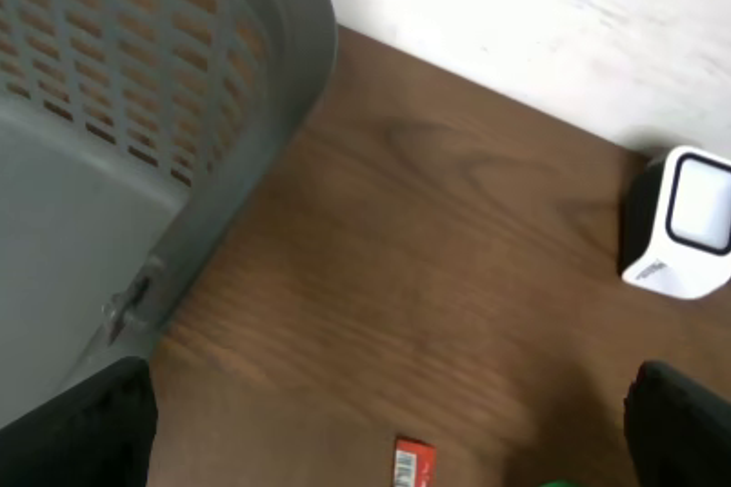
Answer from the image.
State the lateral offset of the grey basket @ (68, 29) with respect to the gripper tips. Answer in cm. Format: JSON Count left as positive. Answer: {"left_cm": 20.4}
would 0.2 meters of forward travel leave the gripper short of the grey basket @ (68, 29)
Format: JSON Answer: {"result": true}
